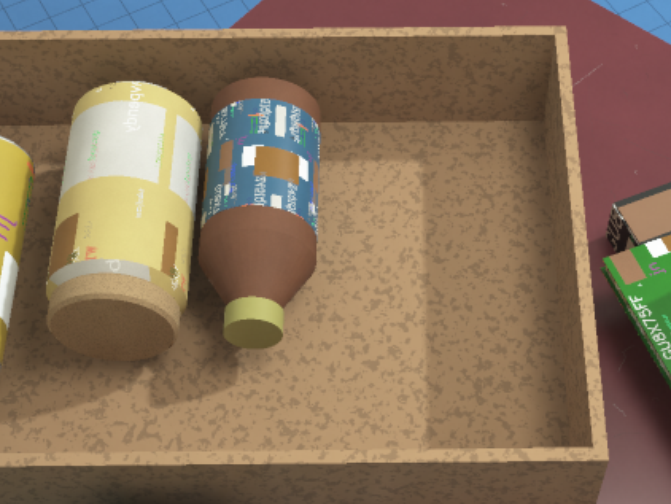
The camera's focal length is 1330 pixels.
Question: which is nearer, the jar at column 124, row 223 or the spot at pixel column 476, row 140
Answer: jar at column 124, row 223

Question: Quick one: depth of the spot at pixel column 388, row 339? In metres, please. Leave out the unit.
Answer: 0.701

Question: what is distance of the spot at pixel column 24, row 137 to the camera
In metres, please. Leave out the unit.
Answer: 0.789

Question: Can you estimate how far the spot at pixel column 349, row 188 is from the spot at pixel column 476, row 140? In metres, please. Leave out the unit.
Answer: 0.081

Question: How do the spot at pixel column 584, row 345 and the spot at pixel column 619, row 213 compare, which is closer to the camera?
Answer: spot at pixel column 584, row 345

